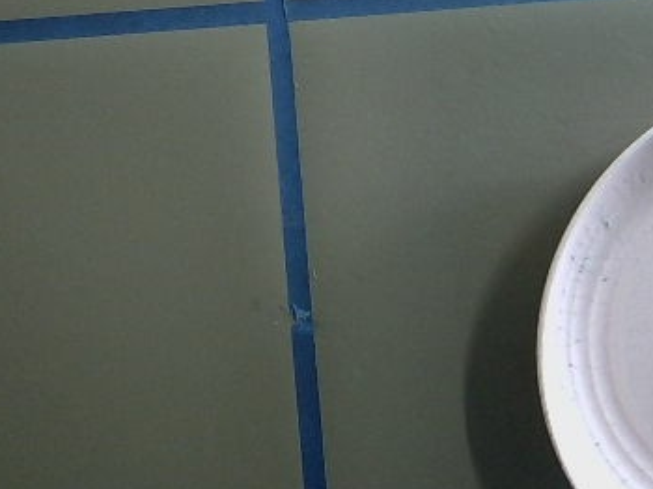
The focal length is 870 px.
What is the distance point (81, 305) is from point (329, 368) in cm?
11.3

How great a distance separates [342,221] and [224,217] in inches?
2.04

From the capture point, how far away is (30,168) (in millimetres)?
372

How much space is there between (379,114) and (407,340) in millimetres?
101

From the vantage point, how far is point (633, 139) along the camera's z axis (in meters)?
0.391

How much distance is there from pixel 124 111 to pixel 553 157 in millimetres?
190

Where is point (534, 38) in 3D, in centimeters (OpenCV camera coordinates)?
(9.1, -9.1, 38.2)

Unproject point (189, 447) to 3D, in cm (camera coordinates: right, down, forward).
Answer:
(-6.1, 8.9, 39.0)

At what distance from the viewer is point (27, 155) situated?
37.1 centimetres

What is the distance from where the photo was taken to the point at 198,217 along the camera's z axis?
1.245ft

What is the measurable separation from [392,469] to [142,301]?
5.26 inches

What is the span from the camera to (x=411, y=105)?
0.381 m

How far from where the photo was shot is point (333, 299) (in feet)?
1.271

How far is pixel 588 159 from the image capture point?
39.0 centimetres

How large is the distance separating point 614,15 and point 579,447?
0.614 feet

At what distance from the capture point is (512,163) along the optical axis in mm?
387

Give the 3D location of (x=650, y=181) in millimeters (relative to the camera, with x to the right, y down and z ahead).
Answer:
(139, -27, 380)

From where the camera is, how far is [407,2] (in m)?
0.376
